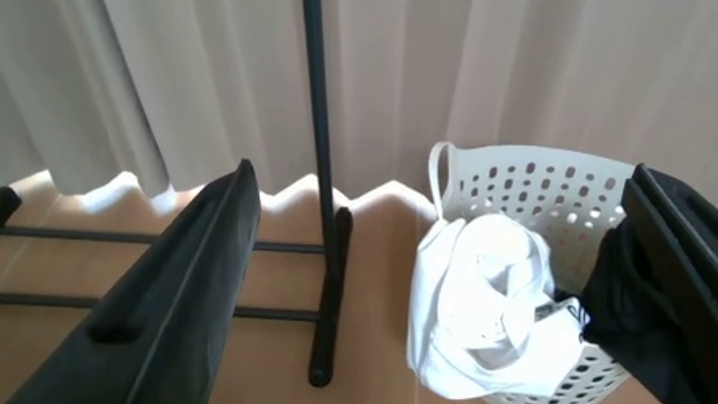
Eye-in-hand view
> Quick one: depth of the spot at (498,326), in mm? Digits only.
605
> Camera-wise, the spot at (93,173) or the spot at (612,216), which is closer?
spot at (612,216)
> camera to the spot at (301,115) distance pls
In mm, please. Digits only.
1079
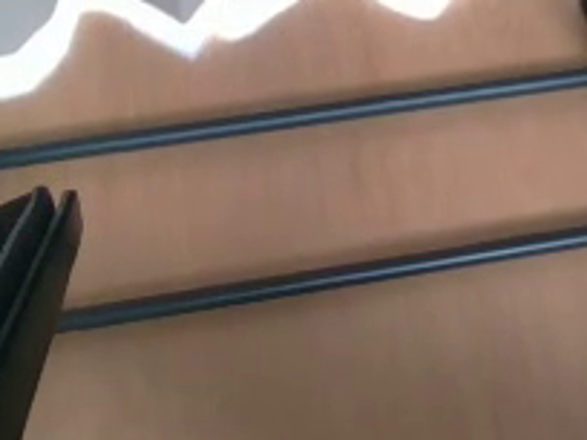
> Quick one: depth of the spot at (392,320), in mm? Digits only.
821
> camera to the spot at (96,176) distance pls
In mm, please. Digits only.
884
